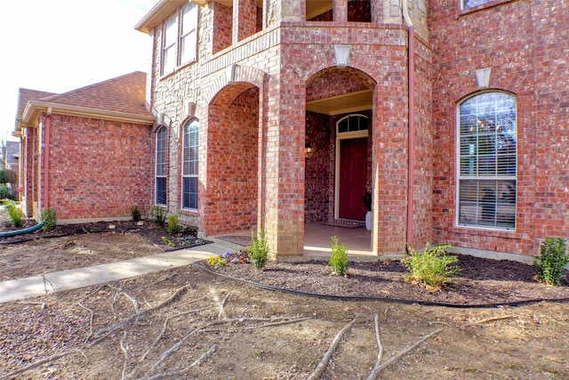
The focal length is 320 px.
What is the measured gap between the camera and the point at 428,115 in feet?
20.5

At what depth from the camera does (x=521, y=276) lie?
4.86 m

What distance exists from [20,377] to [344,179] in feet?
27.0

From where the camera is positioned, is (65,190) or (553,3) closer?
(553,3)

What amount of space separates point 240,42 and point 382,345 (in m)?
5.98

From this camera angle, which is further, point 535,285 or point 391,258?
point 391,258

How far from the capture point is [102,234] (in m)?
8.35

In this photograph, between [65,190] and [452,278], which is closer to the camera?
[452,278]

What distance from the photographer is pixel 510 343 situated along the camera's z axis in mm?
2957

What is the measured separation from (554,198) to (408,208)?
2.24 metres

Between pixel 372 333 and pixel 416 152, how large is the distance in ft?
12.0

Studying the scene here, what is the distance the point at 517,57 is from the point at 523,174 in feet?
6.63

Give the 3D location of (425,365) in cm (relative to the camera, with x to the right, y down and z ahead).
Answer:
(114, 141, 261)

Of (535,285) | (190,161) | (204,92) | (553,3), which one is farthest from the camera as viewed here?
(190,161)

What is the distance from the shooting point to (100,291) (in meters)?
4.38

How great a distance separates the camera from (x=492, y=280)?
4.67 metres

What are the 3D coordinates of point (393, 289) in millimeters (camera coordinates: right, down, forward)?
(1450, 1326, 4301)

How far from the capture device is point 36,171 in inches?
453

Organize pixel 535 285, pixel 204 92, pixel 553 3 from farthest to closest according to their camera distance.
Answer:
pixel 204 92 → pixel 553 3 → pixel 535 285

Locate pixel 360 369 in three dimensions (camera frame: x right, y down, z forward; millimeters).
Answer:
(601, 1420, 2555)

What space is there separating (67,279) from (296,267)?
3.47 metres

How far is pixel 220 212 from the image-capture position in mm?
7586

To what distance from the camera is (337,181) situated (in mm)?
9672
